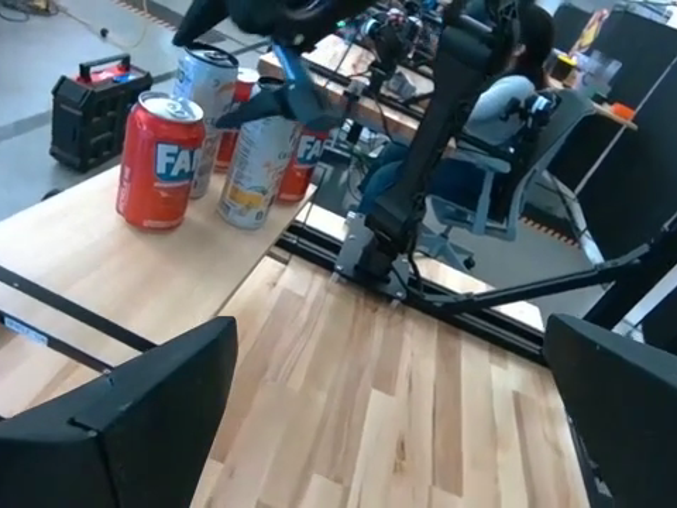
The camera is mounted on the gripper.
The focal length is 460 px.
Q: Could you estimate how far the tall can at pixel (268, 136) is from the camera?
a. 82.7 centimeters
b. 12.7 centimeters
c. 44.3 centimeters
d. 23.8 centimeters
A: c
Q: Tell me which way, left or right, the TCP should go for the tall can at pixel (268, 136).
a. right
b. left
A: b
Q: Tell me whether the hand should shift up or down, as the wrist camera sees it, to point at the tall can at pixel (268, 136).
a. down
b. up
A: b
